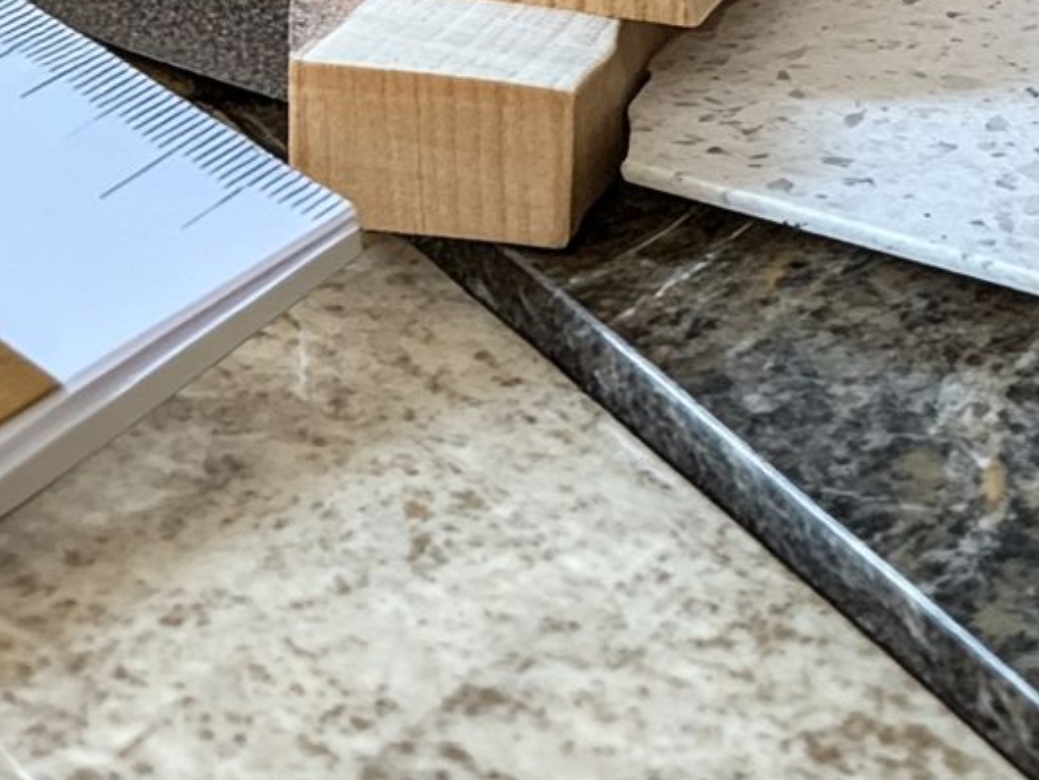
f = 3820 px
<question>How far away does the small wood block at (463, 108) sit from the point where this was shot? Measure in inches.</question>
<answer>19.5</answer>
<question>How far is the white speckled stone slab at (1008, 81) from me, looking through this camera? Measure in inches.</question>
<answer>20.5</answer>
